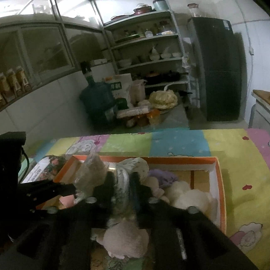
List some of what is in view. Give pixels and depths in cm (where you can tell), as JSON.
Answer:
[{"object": "white plush", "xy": [189, 197], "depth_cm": 12.8}, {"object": "purple cloth", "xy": [164, 176], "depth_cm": 17.5}, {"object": "patchwork tablecloth", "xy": [240, 166]}, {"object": "floral cloth", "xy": [124, 172], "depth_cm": 11.3}, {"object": "pink plush", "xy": [126, 239], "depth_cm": 8.5}]

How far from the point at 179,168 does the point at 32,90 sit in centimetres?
81.8

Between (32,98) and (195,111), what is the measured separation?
2132mm

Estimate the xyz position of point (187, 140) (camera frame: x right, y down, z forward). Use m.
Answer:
(0.120, 0.012, 0.274)

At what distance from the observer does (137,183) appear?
9.8 cm

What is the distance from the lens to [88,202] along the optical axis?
72 millimetres

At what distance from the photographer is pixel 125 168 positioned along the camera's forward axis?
0.388 ft

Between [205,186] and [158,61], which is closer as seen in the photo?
[205,186]

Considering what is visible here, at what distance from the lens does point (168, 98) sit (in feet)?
3.444

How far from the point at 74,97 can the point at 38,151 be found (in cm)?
60.5

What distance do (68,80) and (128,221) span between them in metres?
1.032

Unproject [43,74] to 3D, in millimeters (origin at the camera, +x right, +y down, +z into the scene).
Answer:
(-659, -467, 688)

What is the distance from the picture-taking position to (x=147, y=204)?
75 mm

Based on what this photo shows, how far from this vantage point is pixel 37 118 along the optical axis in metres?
0.579

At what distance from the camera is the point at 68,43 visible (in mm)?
879

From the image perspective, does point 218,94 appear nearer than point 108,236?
No

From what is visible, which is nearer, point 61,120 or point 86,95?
point 61,120

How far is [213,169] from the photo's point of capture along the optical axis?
17.6 cm
